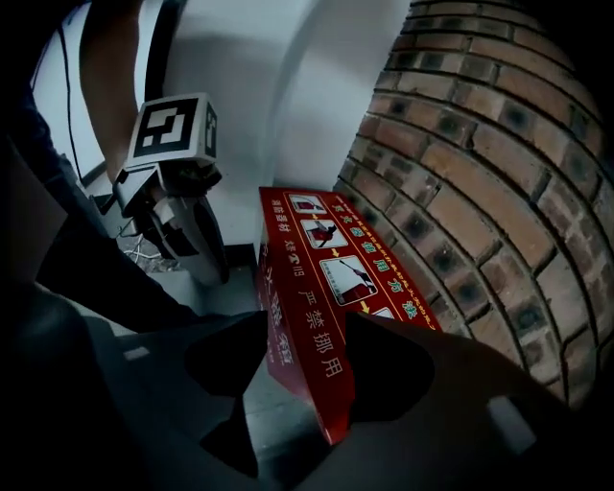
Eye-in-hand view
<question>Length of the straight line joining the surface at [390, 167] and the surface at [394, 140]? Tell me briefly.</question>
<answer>Roughly 5.6 cm in a straight line.</answer>
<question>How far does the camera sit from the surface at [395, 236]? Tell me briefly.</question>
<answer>Roughly 25.3 cm from the viewpoint.</answer>
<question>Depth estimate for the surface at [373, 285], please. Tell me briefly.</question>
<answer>It's about 17.6 cm away.</answer>
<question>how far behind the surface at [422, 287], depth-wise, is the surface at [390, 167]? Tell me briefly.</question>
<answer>3.5 cm, approximately.</answer>
